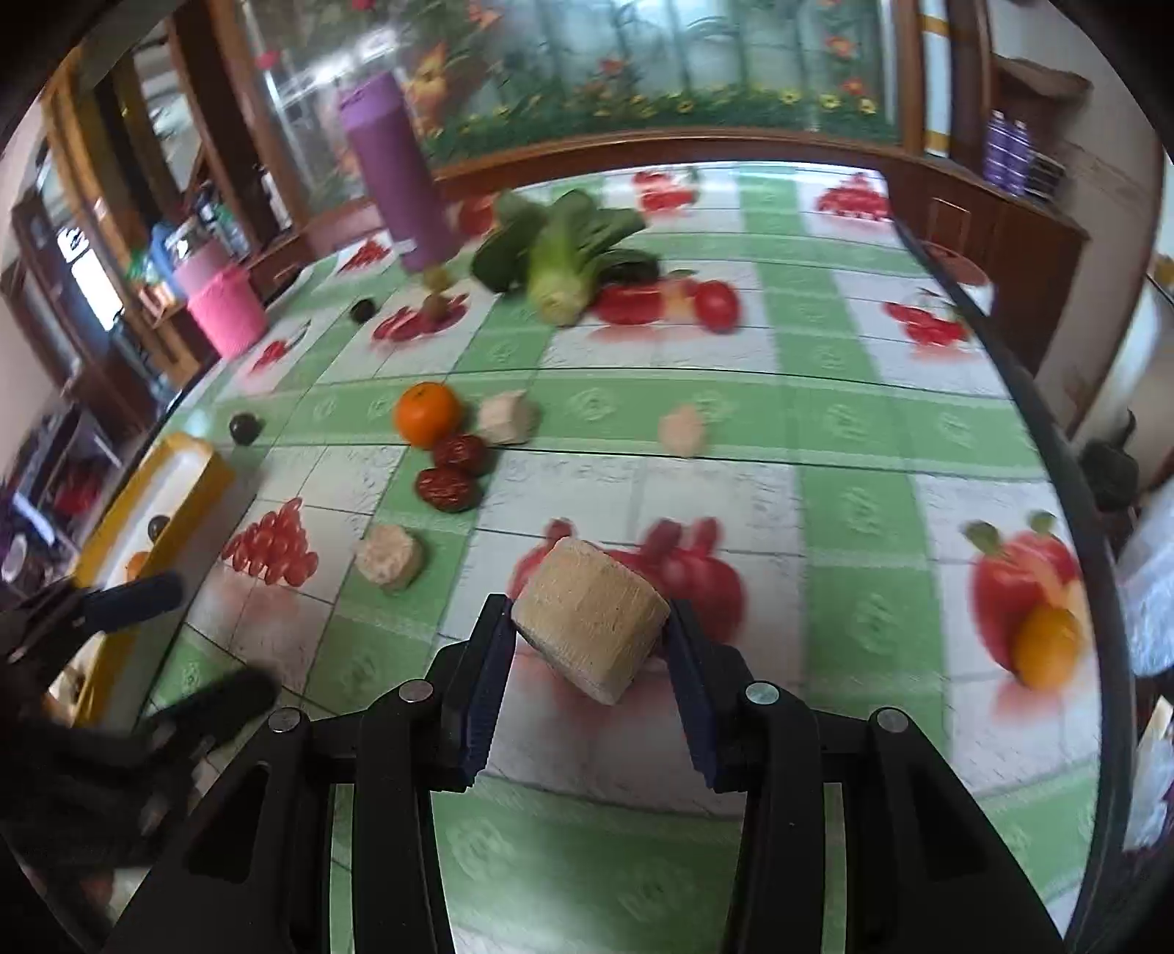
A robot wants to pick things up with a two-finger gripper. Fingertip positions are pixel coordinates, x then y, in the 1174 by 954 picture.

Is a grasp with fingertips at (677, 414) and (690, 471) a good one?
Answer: Yes

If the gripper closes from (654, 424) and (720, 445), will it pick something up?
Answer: Yes

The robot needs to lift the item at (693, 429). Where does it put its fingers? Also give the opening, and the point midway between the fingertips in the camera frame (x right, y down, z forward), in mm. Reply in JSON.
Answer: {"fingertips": [[639, 441], [727, 440]], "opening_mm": 39, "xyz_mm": [44, -22, 195]}

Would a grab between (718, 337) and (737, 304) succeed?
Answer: Yes

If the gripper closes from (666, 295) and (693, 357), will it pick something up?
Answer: No

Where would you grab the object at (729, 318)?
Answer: [[683, 301], [749, 339]]

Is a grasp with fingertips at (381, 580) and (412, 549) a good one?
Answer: No

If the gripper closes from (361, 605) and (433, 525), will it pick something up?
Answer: Yes

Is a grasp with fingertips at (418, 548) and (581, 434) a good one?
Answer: No

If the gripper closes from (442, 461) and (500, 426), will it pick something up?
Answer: No

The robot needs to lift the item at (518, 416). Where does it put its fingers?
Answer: [[435, 429], [528, 500]]

